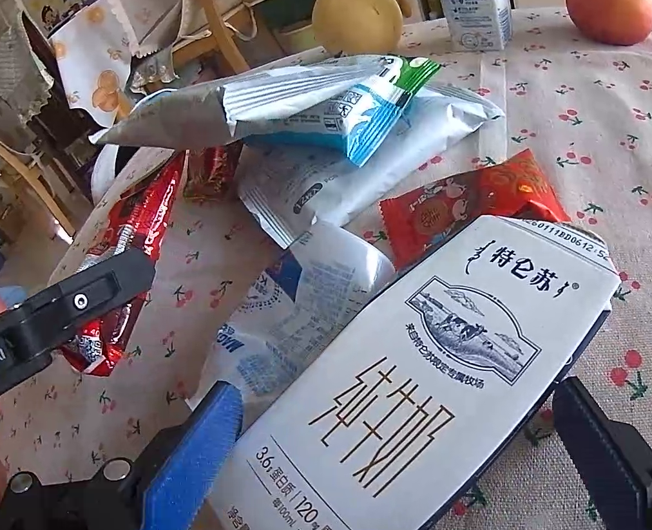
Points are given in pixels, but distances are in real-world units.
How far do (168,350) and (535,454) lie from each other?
6.73 inches

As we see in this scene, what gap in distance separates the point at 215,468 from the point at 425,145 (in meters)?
0.165

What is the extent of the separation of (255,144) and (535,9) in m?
0.299

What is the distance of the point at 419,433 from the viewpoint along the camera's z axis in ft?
0.285

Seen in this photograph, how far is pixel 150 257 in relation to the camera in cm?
16.0

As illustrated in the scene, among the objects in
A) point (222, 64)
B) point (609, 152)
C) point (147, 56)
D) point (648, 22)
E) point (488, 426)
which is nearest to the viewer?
point (488, 426)

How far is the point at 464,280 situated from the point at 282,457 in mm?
71

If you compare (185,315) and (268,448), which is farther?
(185,315)

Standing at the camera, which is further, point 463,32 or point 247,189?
point 463,32

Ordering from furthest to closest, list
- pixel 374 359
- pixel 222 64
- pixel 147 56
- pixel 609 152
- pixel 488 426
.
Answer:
pixel 222 64, pixel 147 56, pixel 609 152, pixel 374 359, pixel 488 426

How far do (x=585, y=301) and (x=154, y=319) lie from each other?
0.682 ft

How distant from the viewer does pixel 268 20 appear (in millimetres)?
1366

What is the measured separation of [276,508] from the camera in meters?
0.092

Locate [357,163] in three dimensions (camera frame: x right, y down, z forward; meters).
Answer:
(0.014, -0.048, 0.183)

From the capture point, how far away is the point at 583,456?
73mm

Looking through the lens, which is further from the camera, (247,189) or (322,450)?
(247,189)

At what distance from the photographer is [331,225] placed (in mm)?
138

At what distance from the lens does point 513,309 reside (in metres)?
0.095

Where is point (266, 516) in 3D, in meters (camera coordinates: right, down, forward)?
(-0.019, 0.068, 0.092)

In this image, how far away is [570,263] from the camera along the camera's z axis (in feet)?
0.314

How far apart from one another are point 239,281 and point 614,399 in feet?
0.563

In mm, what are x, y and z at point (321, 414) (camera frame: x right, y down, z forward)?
(-2, 40, 101)

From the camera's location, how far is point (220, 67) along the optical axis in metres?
1.770
